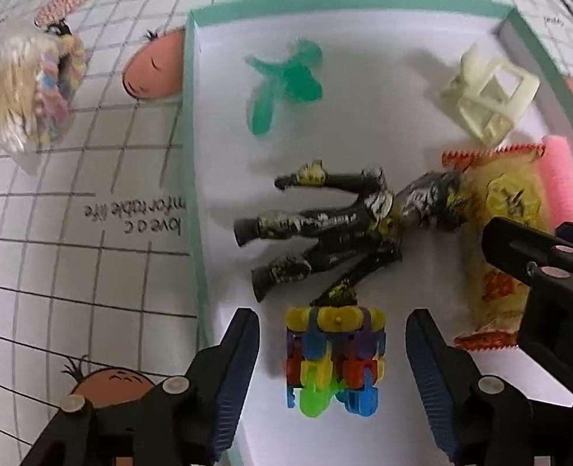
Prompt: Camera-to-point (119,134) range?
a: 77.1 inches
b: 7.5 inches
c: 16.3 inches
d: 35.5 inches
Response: b: 7.5 inches

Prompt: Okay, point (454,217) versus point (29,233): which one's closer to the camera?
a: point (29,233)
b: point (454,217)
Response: b: point (454,217)

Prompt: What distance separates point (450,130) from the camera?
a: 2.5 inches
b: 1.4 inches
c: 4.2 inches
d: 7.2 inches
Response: d: 7.2 inches

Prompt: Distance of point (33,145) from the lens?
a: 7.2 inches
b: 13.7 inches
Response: a: 7.2 inches

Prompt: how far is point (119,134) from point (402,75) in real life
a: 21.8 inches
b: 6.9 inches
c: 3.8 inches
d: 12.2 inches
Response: b: 6.9 inches

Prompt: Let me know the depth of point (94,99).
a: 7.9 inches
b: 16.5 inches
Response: a: 7.9 inches

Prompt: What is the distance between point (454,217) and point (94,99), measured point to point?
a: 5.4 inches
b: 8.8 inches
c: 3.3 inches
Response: b: 8.8 inches

